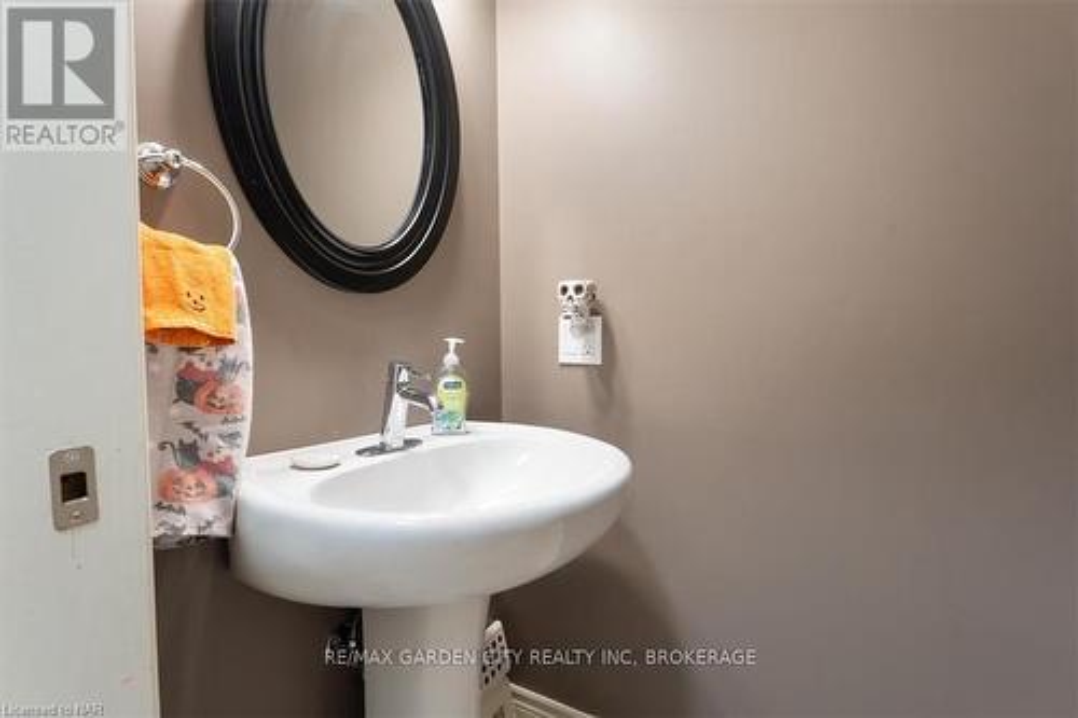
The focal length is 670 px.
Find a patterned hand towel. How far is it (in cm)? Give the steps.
Location: (199, 430)
Edges: (182, 544), (229, 255)
Span in pixels = sqrt((229 - 182)**2 + (544 - 255)**2) = 293 px
True span ~ 34.6 cm
Distance from the camera = focal length * true span / span in pixels = 670 * 34.6 / 293 = 79.1 cm
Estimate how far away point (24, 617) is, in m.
0.563
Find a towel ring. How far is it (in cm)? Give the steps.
Location: (169, 173)
Edges: (139, 145), (240, 223)
Span in pixels = sqrt((240 - 139)**2 + (223 - 145)**2) = 128 px
True span ~ 15.4 cm
Distance from the camera = focal length * true span / span in pixels = 670 * 15.4 / 128 = 80.6 cm
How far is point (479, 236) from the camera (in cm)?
142.5
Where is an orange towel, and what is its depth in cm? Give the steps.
Location: (186, 292)
Edges: (151, 227), (210, 346)
Span in pixels = sqrt((210 - 151)**2 + (346 - 227)**2) = 133 px
True span ~ 15.0 cm
Distance from the camera = focal length * true span / span in pixels = 670 * 15.0 / 133 = 75.6 cm
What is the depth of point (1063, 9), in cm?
98.3
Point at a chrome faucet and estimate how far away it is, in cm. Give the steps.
Location: (399, 406)
Edges: (389, 451), (412, 367)
Span in pixels = sqrt((412 - 389)**2 + (451 - 367)**2) = 87 px
True span ~ 14.0 cm
Distance from the camera = focal length * true span / span in pixels = 670 * 14.0 / 87 = 107.8 cm
